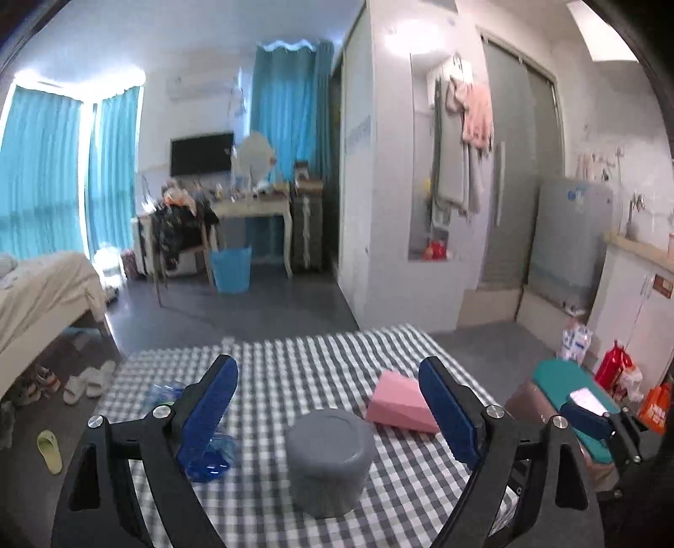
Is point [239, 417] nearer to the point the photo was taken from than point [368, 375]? Yes.
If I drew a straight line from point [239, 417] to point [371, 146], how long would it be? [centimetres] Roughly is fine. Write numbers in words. One hundred twenty centimetres.
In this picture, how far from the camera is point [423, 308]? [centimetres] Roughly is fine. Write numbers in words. One hundred thirty-eight centimetres.
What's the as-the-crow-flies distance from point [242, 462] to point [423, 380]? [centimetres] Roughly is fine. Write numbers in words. Twenty-four centimetres.
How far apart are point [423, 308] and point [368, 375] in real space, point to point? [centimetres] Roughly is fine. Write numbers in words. One hundred eleven centimetres.
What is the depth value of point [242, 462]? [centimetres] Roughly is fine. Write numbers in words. Twenty-three centimetres.
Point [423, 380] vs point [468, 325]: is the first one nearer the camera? Yes.
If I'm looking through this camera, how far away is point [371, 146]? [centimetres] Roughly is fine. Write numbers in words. One hundred nine centimetres.
